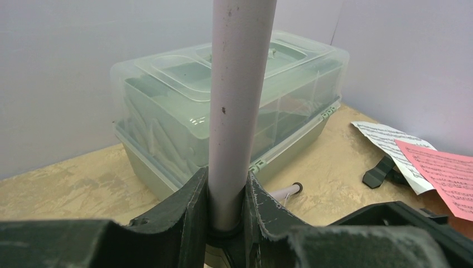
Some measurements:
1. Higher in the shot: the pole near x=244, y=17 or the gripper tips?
the pole near x=244, y=17
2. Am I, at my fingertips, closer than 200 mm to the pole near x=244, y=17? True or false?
true
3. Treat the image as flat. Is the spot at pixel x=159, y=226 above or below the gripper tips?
below
